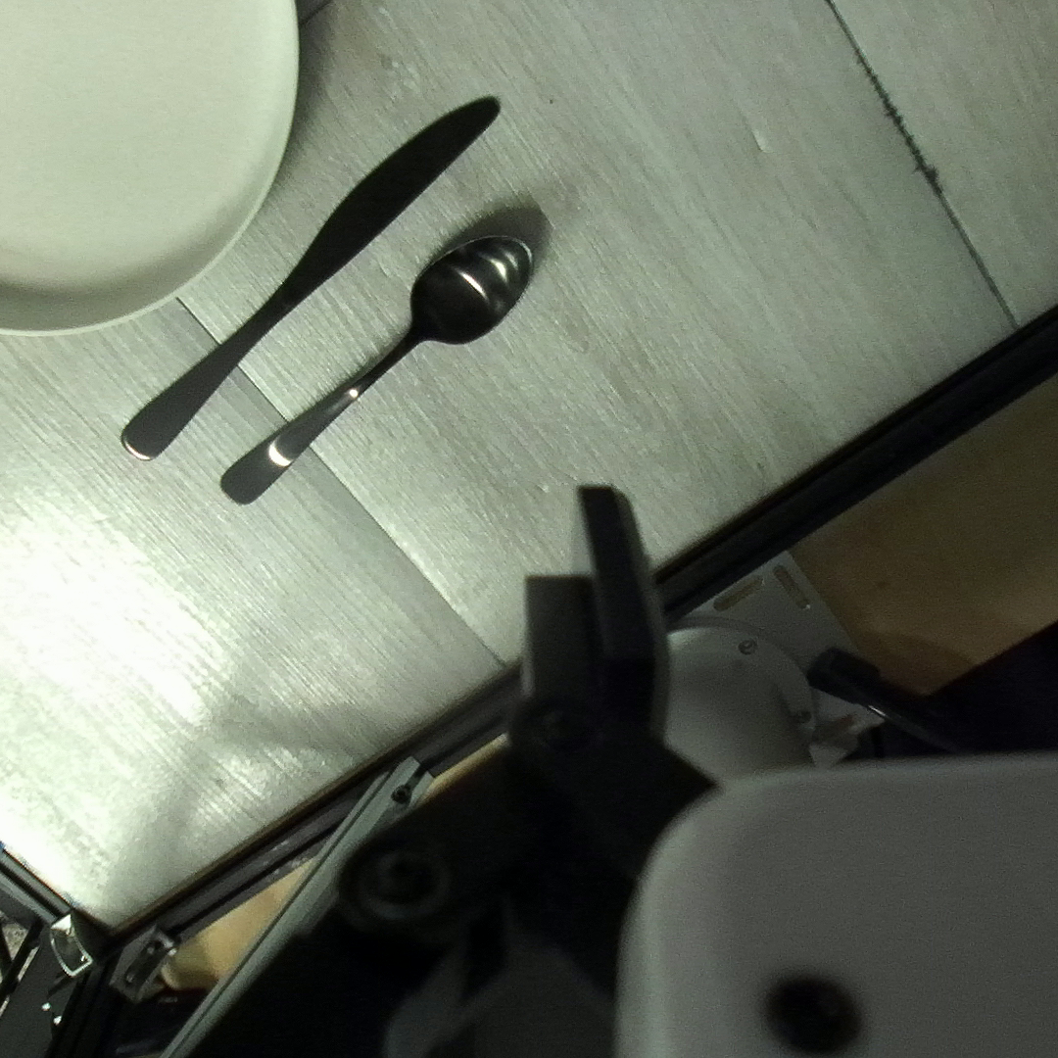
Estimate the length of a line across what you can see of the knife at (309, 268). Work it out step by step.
Physical span ~ 23.7 cm
Opposite edges: (128, 449), (479, 99)
Span in the image = sqrt((479 - 128)**2 + (449 - 99)**2) = 496 px
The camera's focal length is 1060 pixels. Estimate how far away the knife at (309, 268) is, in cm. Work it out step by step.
Distance from the camera = focal length * physical span / span in the image = 1060 * 23.7 / 496 = 50.6 cm
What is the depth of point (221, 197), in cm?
47.5
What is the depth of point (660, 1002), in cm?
7.1
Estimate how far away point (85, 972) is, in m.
0.636
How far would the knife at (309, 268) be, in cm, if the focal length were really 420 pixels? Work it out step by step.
Distance from the camera = focal length * physical span / span in the image = 420 * 23.7 / 496 = 20.1 cm
